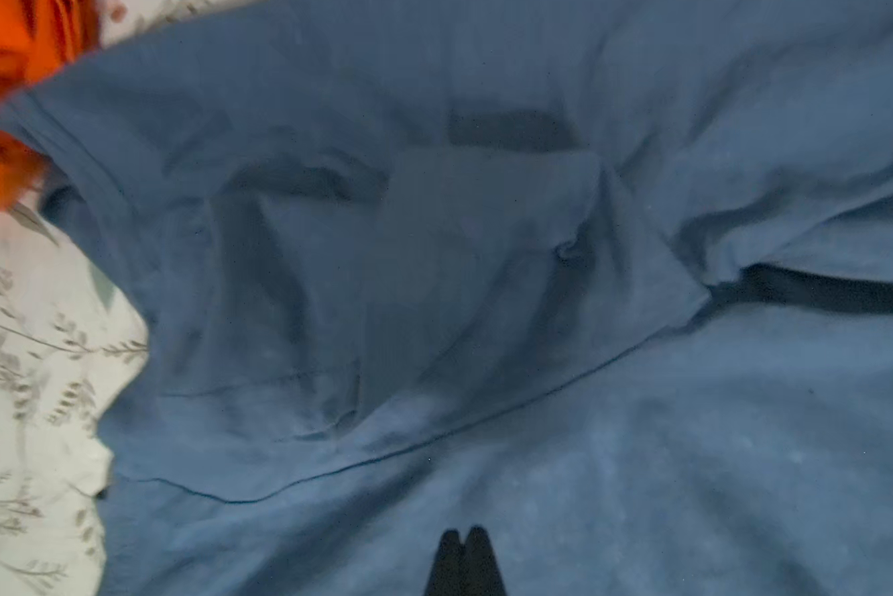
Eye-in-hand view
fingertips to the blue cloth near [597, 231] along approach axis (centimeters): 6.7
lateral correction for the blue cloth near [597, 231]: right
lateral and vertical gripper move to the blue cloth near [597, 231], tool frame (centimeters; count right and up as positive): 4.2, 4.3
